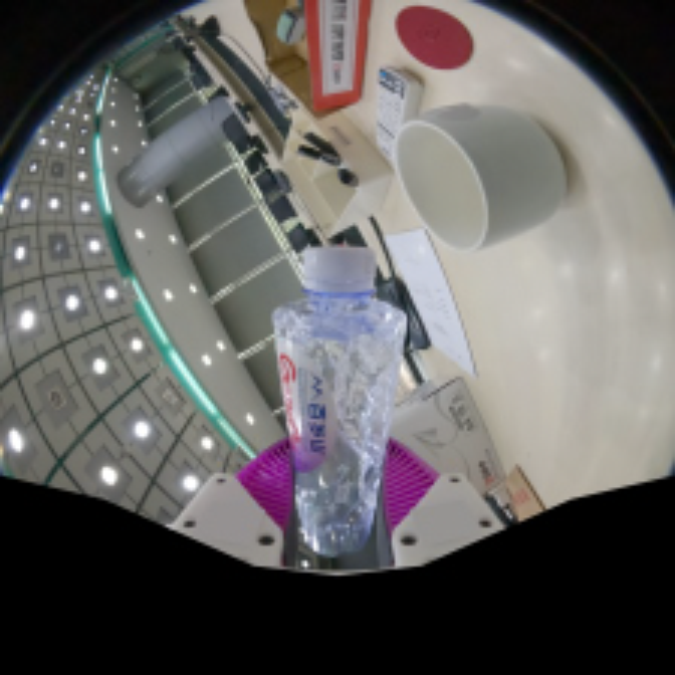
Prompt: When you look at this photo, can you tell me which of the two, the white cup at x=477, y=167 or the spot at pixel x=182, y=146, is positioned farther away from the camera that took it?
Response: Looks like the spot at pixel x=182, y=146.

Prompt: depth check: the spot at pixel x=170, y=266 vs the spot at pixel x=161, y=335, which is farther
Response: The spot at pixel x=170, y=266 is the more distant one.

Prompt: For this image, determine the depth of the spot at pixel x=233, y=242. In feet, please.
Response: The spot at pixel x=233, y=242 sits about 16.9 ft away.

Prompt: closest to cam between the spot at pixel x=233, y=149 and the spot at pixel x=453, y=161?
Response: the spot at pixel x=453, y=161

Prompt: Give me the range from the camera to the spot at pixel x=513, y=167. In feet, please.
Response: 0.3 ft from the camera.

